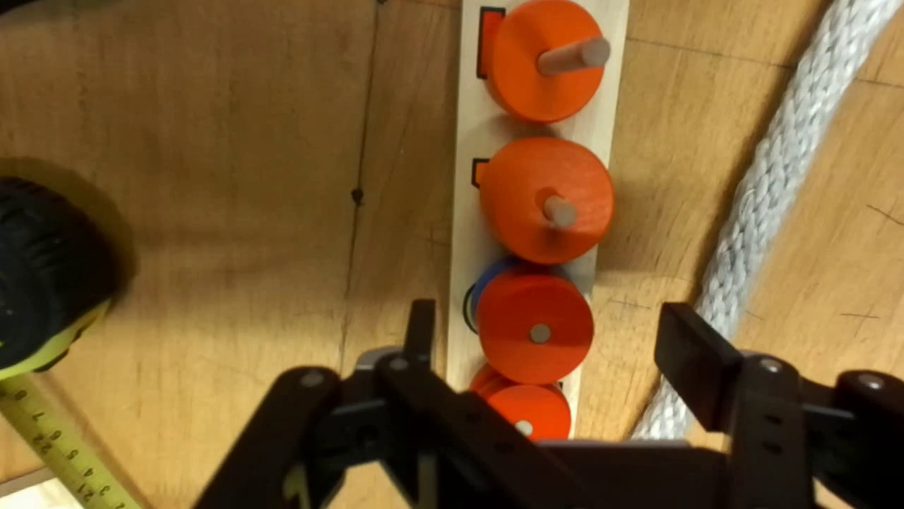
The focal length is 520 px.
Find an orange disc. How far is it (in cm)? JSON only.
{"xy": [530, 307], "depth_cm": 15.9}
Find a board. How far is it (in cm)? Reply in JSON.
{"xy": [466, 248], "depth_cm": 18.7}
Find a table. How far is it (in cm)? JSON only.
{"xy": [233, 142], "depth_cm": 17.7}
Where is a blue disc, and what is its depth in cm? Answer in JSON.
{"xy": [485, 280], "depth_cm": 18.0}
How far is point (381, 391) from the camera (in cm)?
11.5
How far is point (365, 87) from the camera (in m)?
0.175
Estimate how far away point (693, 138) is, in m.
0.187
